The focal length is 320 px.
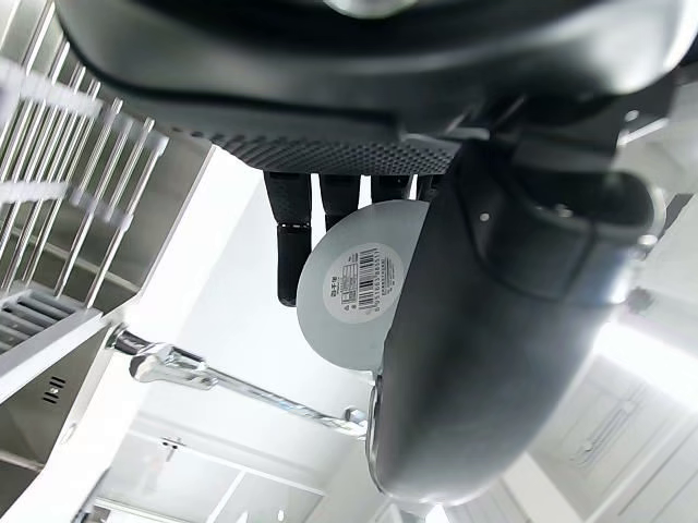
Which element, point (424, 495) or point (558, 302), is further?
point (424, 495)

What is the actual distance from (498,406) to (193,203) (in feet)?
1.771

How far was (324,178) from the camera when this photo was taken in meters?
0.134

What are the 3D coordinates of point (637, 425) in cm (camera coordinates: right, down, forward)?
(142.5, 77.8, 170.6)

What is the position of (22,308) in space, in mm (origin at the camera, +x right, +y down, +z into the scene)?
(-322, 29, 299)

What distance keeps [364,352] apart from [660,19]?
10.3 cm

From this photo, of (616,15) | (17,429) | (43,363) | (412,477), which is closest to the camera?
(616,15)

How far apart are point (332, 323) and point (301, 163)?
5.7 cm

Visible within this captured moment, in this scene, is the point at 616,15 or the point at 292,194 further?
the point at 292,194

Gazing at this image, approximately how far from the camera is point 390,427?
0.216 ft

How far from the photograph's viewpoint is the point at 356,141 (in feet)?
0.180

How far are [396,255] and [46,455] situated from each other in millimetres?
667

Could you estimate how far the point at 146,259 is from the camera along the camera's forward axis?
470 mm

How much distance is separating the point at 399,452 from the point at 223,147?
0.081 meters

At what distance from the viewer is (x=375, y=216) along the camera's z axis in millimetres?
125

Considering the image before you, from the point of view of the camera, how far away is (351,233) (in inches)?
4.98

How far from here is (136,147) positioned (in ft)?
1.040

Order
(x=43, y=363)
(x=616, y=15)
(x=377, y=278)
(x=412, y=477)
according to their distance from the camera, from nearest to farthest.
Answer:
(x=616, y=15) → (x=412, y=477) → (x=377, y=278) → (x=43, y=363)

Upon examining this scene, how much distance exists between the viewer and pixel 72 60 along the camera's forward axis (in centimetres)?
24.8

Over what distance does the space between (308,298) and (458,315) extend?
0.272ft

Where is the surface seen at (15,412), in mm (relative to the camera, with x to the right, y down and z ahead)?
(-499, 192, 448)

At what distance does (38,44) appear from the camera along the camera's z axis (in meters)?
0.199

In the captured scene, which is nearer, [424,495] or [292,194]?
[424,495]
